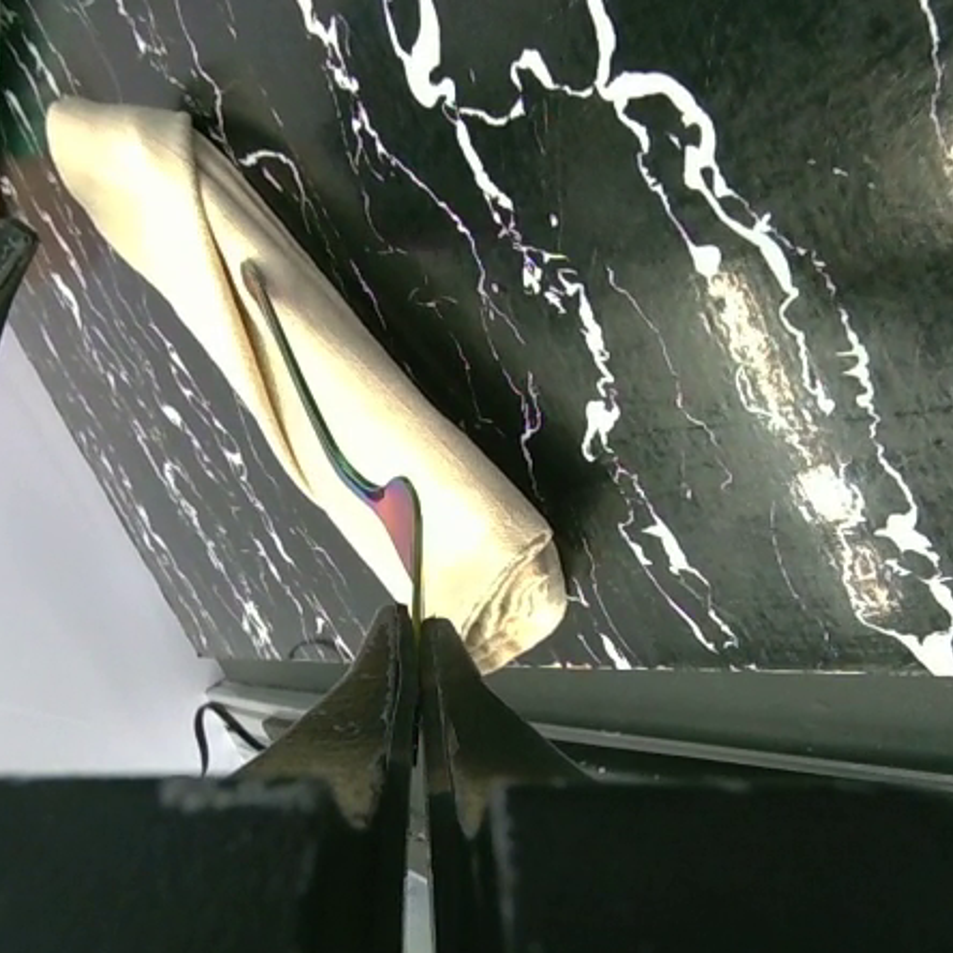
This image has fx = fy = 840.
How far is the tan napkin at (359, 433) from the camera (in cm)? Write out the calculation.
Actual size ≈ 26.7 cm
Edges: (66, 99), (540, 640)
Apparent size = √((540 - 66)² + (640 - 99)²) = 719 px
Distance from the camera = focal length × actual size / apparent size = 840 × 26.7 / 719 = 31.2 cm
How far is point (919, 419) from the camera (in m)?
0.16
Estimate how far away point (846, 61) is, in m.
0.14
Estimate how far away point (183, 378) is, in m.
0.47
